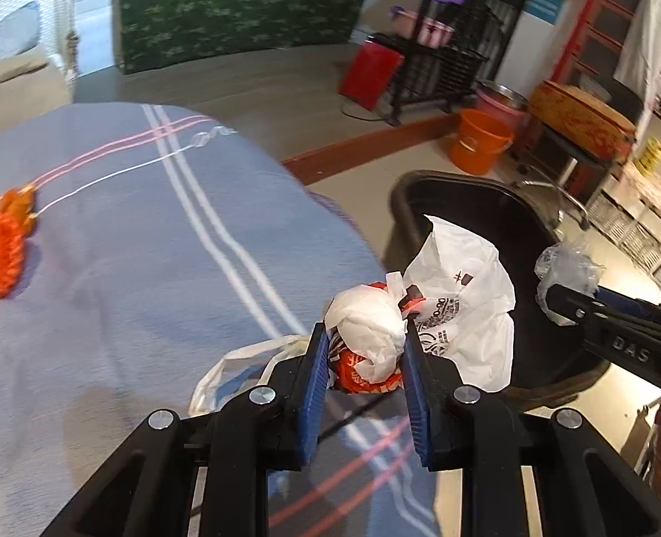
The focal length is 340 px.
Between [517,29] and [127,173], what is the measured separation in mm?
2280

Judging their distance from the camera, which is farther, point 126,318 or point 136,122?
point 136,122

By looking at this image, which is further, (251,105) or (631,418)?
(251,105)

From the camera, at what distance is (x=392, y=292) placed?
129mm

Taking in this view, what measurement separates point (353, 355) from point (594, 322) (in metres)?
0.124

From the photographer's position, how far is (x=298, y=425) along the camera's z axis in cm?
7.2

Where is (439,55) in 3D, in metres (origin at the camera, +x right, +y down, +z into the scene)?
(0.545, -1.106, 1.457)

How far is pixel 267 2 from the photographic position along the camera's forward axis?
5.759 ft

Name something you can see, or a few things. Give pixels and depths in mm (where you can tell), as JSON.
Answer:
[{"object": "orange bucket", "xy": [478, 142], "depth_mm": 1417}, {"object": "grey striped tablecloth", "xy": [142, 261], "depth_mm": 211}, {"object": "black rack", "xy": [448, 56]}, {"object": "red bin", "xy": [370, 73], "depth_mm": 1453}, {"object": "white printed bag", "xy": [467, 310], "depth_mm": 131}, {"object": "black trash bin", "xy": [414, 198]}]

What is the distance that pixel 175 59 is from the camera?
1.692 meters

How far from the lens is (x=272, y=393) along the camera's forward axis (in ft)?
0.260

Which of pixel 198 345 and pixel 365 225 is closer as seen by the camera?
pixel 198 345

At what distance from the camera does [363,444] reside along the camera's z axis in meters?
0.152

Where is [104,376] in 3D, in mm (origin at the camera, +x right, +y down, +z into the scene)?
(-127, 61, 153)

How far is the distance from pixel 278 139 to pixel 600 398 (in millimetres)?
1502

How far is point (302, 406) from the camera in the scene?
7.7 cm

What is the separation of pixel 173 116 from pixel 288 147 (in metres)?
0.942

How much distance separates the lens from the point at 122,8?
124.7 cm
